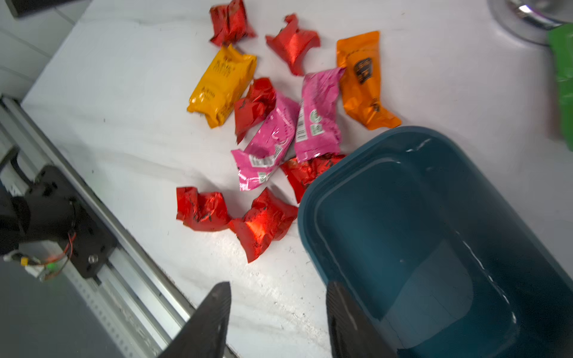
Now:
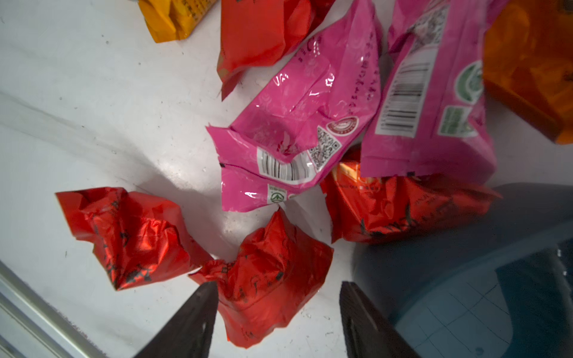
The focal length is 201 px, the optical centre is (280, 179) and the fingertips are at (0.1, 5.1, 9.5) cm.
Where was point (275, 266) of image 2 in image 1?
[263, 205]
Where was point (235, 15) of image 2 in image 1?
[239, 112]
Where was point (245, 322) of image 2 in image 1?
[252, 233]
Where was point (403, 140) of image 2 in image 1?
[305, 142]
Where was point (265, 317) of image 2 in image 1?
[263, 232]
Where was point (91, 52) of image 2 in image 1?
[184, 138]
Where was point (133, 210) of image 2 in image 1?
[202, 197]
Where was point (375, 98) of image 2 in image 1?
[291, 129]
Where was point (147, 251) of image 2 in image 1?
[208, 211]
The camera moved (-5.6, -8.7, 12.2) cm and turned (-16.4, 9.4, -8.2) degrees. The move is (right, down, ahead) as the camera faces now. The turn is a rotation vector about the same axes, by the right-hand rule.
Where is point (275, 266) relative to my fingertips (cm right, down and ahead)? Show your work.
Match in image 1: (263, 205)
Lens distortion: small
With the camera's turn undone = (263, 205) rotated by (16.4, -9.4, 8.2) degrees = (229, 142)
Parallax in y = 142 - 266 = -124 px
Pixels from centre = 142 - 179 = -37 px
Depth = (focal length · move down - pixels from centre · move ahead) / parallax = (201 · (-8.7) - (-37) · 12.2) / (-124) = (-1748.7 - (-451.4)) / (-124) = -1297.3 / (-124) = 10.5 cm
Right of the camera ≈ -0.3 cm
Down from the camera ≈ 4.3 cm
From the fingertips = (right, down, depth) - fingertips = (-0.3, 4.3, 10.5) - (0.1, 5.1, 9.5) = (-0.4, -0.8, 1.0) cm
Between the fingers? maybe
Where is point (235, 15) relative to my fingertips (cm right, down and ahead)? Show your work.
Match in image 1: (239, 112)
Lens distortion: small, but non-square pixels can throw off triangulation
Depth ≈ 9.3 cm
Right of the camera ≈ -2.1 cm
Down from the camera ≈ -7.1 cm
From the fingertips = (right, down, depth) - fingertips = (-2.1, -7.1, 9.3) - (0.1, 5.1, 9.5) = (-2.2, -12.2, -0.2) cm
Between the fingers? no
